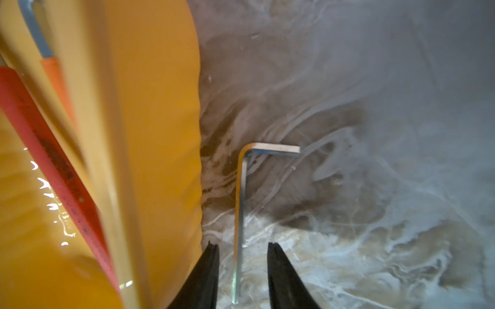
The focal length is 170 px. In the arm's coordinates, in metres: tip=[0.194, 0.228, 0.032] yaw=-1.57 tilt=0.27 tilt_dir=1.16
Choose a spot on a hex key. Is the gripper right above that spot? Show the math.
Hex key: at (239, 213)
Going straight down, the gripper lands at: (253, 225)
Offset right in the image: about -0.009 m
Offset up in the image: about 0.007 m
Image right, in the arm's axes = (cos(yaw), sin(yaw)) = (cos(-1.57), sin(-1.57)) = (0.001, -1.000)
Image up, in the arm's axes = (-sin(yaw), cos(yaw)) = (1.000, 0.001)
Move = offset right * image right + offset up * image up = -0.009 * (0.001, -1.000) + 0.007 * (1.000, 0.001) = (0.007, 0.009) m
Goal = tip + move = (0.194, 0.228) + (0.007, 0.009) = (0.201, 0.237) m
Length of the move = sqrt(0.007^2 + 0.009^2) = 0.011 m
Lined up (within 0.02 m)? 0.011 < 0.02, so yes
